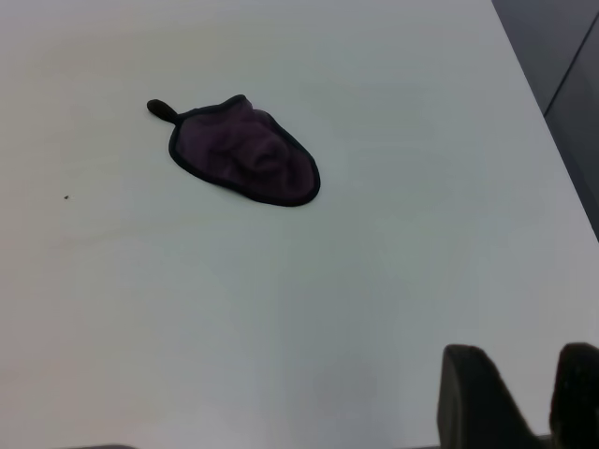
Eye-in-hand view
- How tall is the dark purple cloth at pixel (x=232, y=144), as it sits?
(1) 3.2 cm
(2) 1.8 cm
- (1) 3.2 cm
